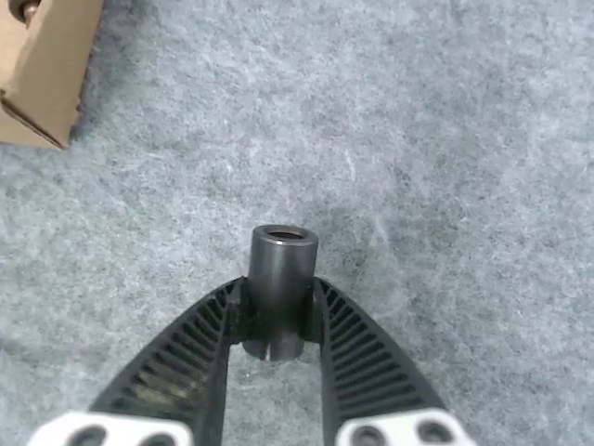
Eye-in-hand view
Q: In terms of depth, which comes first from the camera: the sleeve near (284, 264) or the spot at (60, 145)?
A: The sleeve near (284, 264).
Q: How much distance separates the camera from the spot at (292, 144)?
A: 0.172 m.
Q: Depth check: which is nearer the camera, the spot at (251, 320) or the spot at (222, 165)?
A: The spot at (251, 320).
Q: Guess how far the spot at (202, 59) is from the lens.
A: 0.175 m.
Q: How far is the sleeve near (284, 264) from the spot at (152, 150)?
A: 0.083 m.
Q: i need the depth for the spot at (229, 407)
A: 0.153 m.
